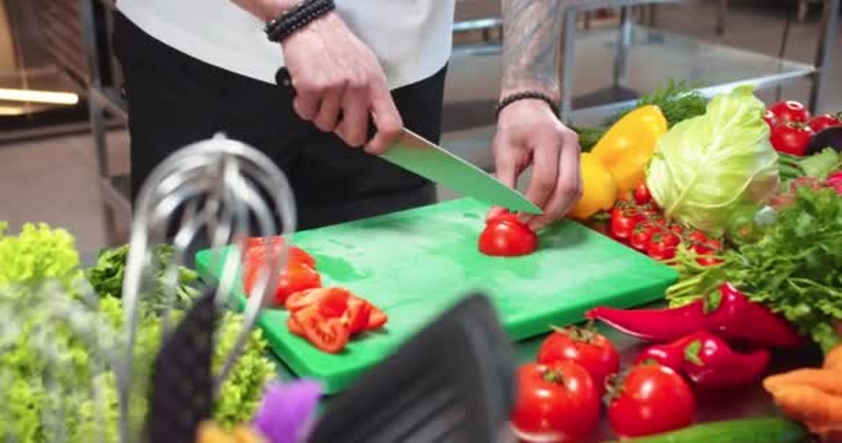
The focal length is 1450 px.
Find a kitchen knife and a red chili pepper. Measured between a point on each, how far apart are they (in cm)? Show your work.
Kitchen knife: at (445, 168), depth ≈ 140.5 cm
Red chili pepper: at (695, 317), depth ≈ 129.5 cm
Offset in the image plane ≈ 26.1 cm
Depth offset = 140.5 - 129.5 = 11.0 cm
Straight-line distance = √(offset in the image plane² + depth offset²) = √(26.1² + 11.0²) = 28.3 cm
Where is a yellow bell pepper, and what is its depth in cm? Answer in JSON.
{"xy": [630, 146], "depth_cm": 164.5}
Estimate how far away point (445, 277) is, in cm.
141.9
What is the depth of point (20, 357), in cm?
101.9
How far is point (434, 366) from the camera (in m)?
0.800
